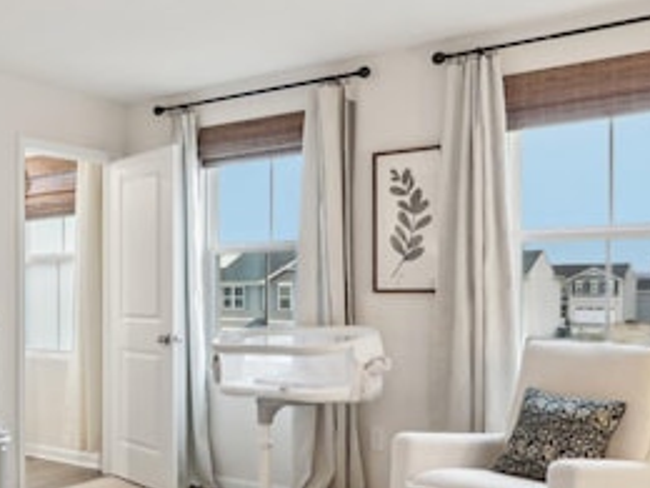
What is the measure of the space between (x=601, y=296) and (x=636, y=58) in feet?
3.42

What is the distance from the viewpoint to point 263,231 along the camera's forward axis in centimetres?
491

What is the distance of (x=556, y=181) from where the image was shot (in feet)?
13.5

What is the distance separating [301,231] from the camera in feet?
14.8

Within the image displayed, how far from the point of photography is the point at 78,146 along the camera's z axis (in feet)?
16.1

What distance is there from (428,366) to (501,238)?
714 mm

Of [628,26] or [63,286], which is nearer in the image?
[628,26]

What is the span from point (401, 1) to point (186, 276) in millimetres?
2000

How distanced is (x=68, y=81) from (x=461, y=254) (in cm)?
241

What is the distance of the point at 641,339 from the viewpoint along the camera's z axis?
12.9ft

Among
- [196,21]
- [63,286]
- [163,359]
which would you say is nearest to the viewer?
[196,21]

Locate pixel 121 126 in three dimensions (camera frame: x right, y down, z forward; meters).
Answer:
(-1.34, -0.77, 5.27)

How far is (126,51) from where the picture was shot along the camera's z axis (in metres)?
4.13

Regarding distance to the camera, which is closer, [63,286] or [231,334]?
[231,334]

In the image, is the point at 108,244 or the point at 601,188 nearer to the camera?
the point at 601,188

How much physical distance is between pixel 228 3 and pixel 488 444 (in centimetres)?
212

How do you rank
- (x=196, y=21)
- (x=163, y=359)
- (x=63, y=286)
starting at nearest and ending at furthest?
(x=196, y=21)
(x=163, y=359)
(x=63, y=286)

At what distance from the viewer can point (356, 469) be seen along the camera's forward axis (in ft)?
14.2

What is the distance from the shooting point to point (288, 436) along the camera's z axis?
15.4ft

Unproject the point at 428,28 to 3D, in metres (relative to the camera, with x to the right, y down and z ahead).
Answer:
(0.45, -1.00, 4.08)

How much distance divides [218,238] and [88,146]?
0.99 m

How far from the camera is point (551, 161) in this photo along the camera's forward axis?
4.13 m

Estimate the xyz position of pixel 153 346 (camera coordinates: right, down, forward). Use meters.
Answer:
(-1.03, 0.61, 4.79)
